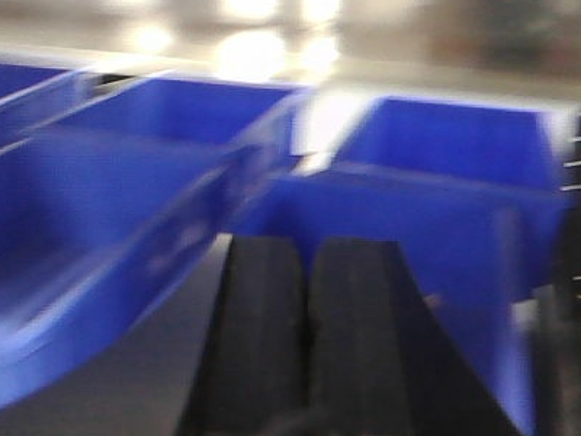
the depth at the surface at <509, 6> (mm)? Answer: It's roughly 349 mm from the lens.
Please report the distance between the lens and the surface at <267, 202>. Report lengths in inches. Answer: 41.1 in or so.
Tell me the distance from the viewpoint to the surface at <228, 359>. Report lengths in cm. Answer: That's 9.0 cm.
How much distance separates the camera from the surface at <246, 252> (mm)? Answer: 115 mm or so.
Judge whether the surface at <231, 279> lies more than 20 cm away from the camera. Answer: No
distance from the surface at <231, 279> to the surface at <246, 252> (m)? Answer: Close to 0.009 m.
